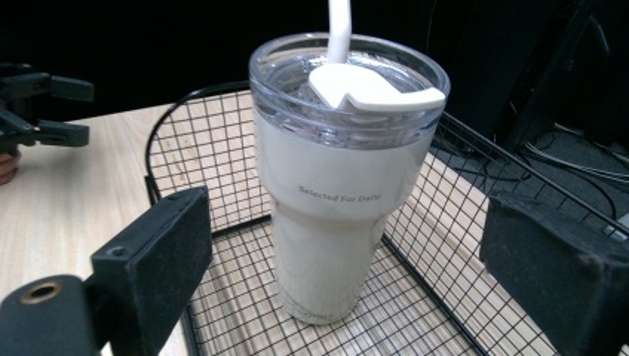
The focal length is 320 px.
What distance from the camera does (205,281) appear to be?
0.298m

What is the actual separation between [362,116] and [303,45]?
0.080m

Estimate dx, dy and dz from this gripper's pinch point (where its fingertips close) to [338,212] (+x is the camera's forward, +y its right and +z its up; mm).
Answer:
(52, 4, -11)

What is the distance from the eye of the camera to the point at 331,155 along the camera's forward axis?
0.140m

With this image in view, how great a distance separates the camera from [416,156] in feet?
0.508

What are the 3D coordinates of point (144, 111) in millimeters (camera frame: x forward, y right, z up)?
(516, -272, 106)

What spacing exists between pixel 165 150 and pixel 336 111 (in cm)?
38.5

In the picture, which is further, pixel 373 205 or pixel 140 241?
pixel 373 205

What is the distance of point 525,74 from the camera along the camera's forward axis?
1.378 meters

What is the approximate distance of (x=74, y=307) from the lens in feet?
0.173

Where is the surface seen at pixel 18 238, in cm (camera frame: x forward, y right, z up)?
(31.8, -29.3, -6.0)

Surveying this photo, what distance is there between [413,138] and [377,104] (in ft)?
0.103

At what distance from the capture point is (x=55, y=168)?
39.8cm

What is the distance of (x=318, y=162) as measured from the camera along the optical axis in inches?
5.70

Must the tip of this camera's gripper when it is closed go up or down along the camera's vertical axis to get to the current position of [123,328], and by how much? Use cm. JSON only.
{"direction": "down", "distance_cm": 2.3}

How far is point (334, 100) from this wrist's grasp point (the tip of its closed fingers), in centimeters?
4.2

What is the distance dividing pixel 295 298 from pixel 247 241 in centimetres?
10.8

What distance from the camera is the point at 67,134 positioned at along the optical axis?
12.70 inches

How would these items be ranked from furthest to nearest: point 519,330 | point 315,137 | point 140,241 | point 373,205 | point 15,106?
1. point 15,106
2. point 519,330
3. point 373,205
4. point 315,137
5. point 140,241

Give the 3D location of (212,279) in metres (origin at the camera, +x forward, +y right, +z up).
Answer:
(0.299, -0.094, -0.095)

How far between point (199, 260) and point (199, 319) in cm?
21.6

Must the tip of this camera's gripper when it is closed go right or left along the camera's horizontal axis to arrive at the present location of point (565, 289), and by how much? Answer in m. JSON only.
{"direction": "right", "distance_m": 0.043}

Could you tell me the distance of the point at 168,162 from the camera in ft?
1.400

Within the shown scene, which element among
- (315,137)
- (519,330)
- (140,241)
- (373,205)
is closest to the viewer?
(140,241)

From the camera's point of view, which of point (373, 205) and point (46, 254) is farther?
point (46, 254)

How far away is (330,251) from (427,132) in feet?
0.301

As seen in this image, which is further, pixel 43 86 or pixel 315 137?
pixel 43 86
